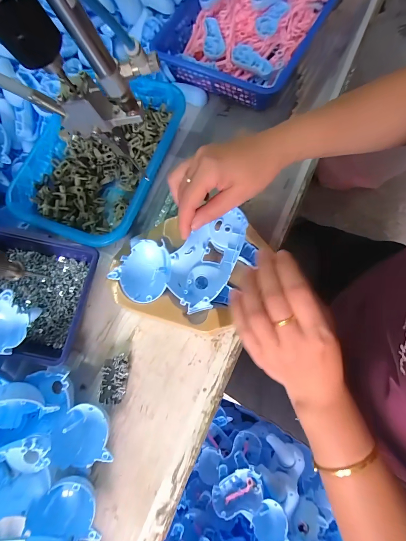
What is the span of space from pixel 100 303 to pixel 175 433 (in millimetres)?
190

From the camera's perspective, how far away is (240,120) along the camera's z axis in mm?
418

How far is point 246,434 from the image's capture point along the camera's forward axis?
0.625 metres

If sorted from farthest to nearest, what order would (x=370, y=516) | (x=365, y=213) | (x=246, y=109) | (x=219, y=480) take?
(x=365, y=213)
(x=219, y=480)
(x=246, y=109)
(x=370, y=516)

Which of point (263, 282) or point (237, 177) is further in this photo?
point (237, 177)

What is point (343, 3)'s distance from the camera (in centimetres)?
44.5

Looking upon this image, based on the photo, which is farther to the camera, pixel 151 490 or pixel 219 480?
pixel 219 480

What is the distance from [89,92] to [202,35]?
0.394m

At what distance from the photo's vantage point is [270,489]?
522 millimetres

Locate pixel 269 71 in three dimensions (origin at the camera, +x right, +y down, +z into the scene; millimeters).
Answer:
(103, -310, 404)

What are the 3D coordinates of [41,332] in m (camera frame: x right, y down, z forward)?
(-0.207, 0.079, 0.337)

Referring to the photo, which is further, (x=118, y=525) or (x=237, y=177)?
(x=118, y=525)

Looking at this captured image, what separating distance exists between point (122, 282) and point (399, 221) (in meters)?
1.164

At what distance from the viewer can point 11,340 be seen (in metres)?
0.294

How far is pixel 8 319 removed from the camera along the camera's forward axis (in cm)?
29.3

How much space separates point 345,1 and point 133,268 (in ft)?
1.894

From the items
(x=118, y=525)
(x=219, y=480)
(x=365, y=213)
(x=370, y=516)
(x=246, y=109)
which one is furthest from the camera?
(x=365, y=213)

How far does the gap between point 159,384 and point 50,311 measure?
172mm

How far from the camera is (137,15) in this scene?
0.412 m

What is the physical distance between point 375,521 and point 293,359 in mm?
132

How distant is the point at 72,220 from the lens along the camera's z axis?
1.196ft

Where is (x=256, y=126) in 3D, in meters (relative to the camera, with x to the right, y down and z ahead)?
(0.084, -0.229, 0.416)

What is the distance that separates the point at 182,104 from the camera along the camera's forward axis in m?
0.359
